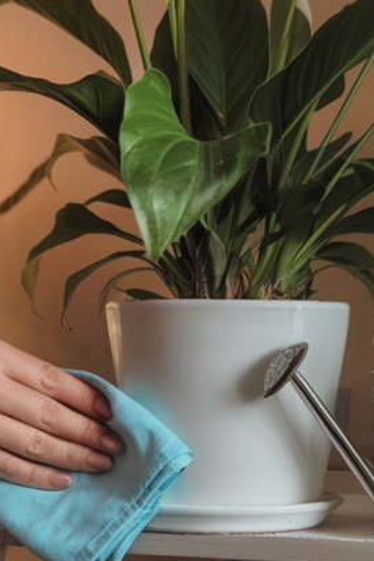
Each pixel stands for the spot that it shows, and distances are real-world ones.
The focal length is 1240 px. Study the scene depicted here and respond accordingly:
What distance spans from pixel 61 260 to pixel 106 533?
2.04ft

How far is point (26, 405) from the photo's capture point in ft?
2.77

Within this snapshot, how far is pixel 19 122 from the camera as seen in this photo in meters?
1.48

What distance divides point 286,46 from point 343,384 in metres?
0.43

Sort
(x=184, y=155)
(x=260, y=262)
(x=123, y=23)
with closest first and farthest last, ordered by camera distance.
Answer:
1. (x=184, y=155)
2. (x=260, y=262)
3. (x=123, y=23)

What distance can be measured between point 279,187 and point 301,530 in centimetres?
24

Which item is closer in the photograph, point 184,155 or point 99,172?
point 184,155

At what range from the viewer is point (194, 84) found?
98 centimetres

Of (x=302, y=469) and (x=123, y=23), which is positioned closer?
(x=302, y=469)

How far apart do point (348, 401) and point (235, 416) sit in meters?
0.38

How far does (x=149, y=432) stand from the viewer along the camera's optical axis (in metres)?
0.82

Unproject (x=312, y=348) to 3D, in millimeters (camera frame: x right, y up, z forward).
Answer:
(89, -48, 882)

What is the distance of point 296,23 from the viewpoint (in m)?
1.04

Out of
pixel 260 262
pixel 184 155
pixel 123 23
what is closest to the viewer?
pixel 184 155

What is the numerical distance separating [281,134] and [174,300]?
6.1 inches

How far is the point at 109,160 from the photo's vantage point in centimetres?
99

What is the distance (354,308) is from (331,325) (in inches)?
14.8

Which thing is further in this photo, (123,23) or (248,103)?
(123,23)

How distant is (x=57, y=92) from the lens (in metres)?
0.91

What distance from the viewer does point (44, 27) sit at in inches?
57.9

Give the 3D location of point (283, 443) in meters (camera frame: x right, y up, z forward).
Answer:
(0.07, -0.11, 0.88)

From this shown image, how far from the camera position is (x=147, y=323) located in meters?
0.87

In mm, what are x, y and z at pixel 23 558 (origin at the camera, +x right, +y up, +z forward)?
(-180, -307, 1428)
